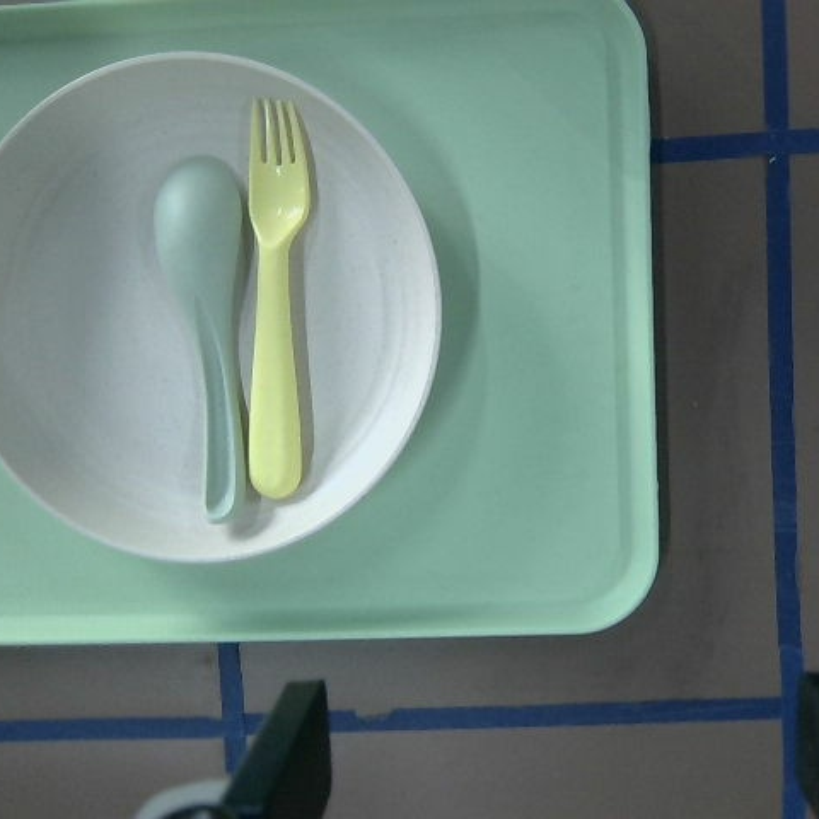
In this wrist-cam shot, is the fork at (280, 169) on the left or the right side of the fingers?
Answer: left
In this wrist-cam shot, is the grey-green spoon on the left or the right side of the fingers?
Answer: left
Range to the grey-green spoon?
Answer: approx. 32.0 cm
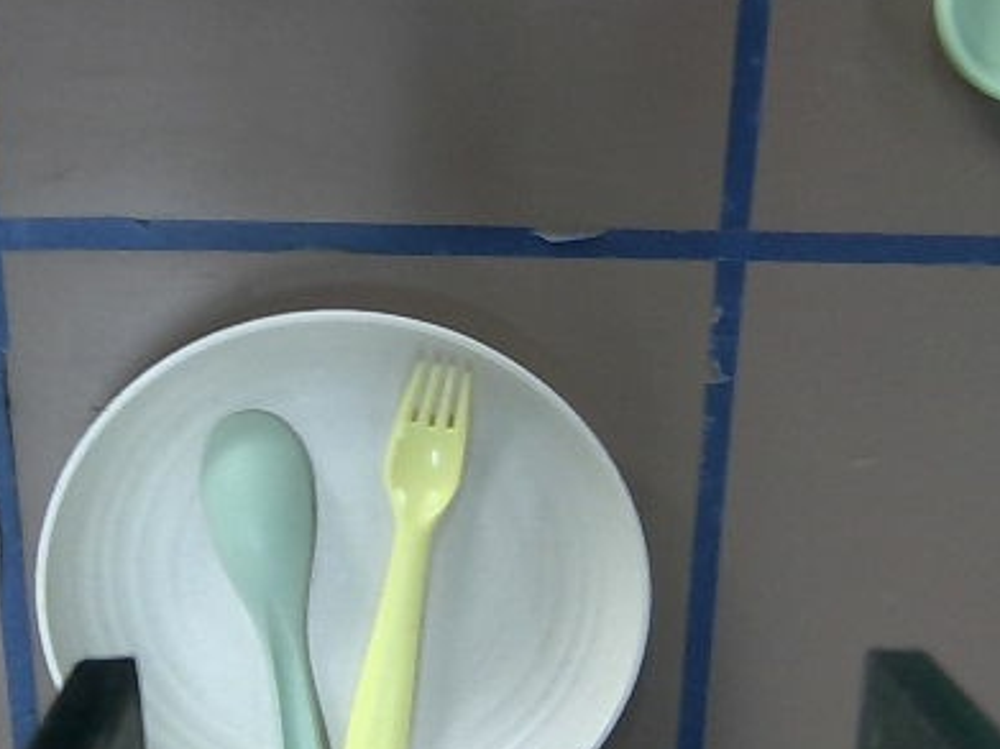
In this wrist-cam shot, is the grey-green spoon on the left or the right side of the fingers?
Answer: left
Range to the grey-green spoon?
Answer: approx. 38.5 cm
